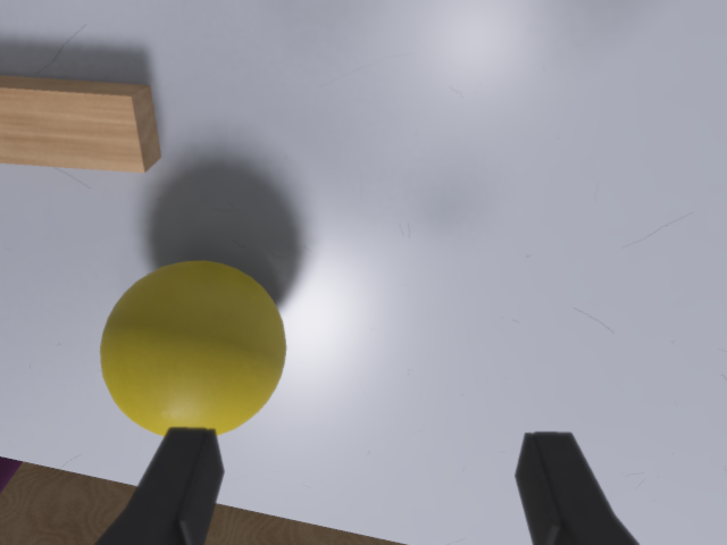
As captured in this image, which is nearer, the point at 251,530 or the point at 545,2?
the point at 545,2

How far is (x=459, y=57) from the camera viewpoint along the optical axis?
17.4 cm

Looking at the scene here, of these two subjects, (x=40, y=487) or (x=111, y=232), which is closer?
(x=111, y=232)

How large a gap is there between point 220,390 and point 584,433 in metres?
0.185

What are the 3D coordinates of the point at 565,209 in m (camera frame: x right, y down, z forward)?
(0.076, -0.024, 0.200)

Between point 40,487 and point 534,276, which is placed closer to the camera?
point 534,276

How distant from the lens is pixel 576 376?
0.244 meters

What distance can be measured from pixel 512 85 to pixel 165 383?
0.492 ft

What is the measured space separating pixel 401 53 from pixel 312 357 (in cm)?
13.7

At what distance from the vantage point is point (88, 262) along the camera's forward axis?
0.223 metres

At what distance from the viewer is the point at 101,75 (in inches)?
7.16

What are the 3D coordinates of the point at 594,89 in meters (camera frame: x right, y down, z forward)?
(0.077, -0.061, 0.177)

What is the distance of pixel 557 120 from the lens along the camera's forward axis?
18.3 centimetres

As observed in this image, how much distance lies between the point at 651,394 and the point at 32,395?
30.3 cm

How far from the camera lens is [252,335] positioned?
0.592 ft

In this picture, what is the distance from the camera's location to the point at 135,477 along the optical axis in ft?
0.977

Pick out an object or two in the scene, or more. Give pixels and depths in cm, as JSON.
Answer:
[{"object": "block", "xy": [77, 124], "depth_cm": 17.5}, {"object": "ball", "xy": [193, 348], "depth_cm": 16.9}]

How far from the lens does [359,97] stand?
18.2cm
